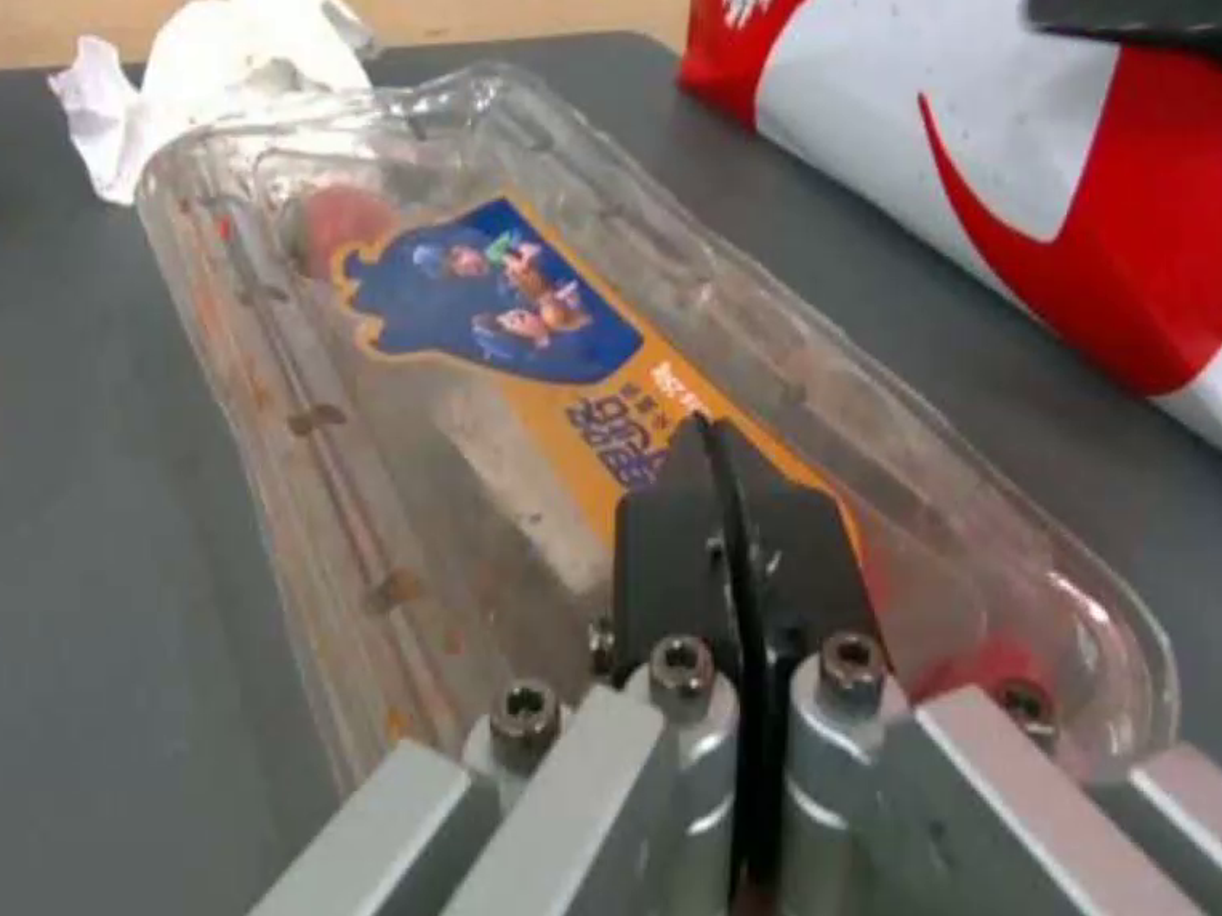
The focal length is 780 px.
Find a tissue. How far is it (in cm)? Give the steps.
Position in the image: (273, 40)
Edges: (70, 137), (344, 4)
Span in the image = √((344 - 70)² + (137 - 4)²) = 305 px
Real span ≈ 10.4 cm
Depth = focal length × real span / span in the image = 780 × 10.4 / 305 = 26.6 cm
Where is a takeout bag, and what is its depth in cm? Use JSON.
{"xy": [1201, 224], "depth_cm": 18.8}
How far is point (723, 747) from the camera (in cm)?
9.1
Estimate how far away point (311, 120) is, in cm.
25.9
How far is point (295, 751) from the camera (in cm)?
12.7
